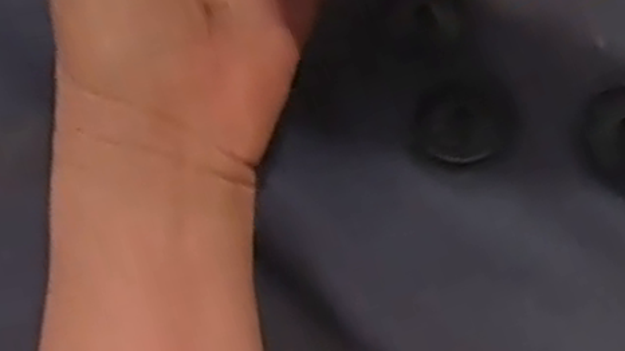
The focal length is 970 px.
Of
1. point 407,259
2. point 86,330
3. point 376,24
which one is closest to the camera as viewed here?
point 86,330

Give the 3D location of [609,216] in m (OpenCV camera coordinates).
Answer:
(0.098, 0.014, 0.312)

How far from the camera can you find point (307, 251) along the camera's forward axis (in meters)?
0.304

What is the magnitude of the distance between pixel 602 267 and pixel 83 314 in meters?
0.160

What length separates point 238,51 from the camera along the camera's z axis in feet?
0.948

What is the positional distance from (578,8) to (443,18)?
49 millimetres

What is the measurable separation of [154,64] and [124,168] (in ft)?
0.094

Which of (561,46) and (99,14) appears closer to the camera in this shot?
(99,14)

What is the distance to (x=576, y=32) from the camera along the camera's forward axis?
337 mm

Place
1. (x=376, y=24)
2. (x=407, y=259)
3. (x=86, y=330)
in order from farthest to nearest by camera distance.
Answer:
(x=376, y=24) → (x=407, y=259) → (x=86, y=330)

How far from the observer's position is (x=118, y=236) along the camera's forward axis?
10.30 inches

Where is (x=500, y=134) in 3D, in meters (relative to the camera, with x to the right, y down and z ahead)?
(0.065, -0.014, 0.327)

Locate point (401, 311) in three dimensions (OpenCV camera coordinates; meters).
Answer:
(0.028, 0.042, 0.300)

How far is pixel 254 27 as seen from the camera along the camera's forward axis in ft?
0.984

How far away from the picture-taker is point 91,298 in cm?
25.9

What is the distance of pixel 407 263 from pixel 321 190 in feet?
0.119

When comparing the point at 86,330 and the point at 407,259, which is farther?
the point at 407,259

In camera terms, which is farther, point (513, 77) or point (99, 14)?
point (513, 77)

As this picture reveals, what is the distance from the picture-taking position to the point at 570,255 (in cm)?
30.9

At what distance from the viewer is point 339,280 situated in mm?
301

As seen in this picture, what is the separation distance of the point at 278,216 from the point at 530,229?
0.270 feet

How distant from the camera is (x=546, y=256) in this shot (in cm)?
31.0

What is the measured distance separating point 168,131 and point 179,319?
50mm
